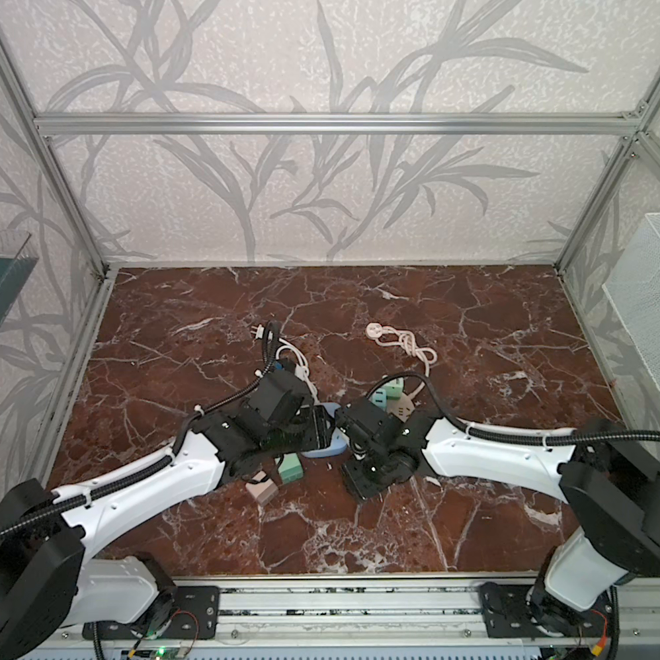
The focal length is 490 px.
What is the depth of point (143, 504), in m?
0.493
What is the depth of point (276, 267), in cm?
124.6
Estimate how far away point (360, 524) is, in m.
0.841
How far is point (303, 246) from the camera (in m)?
1.246
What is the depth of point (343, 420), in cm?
71.4
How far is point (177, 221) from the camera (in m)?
1.183
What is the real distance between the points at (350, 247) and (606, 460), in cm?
82.9
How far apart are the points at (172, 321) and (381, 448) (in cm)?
63.8
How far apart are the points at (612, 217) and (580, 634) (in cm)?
83.3
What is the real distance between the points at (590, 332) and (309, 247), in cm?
71.1
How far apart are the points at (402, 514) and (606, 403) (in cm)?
49.7
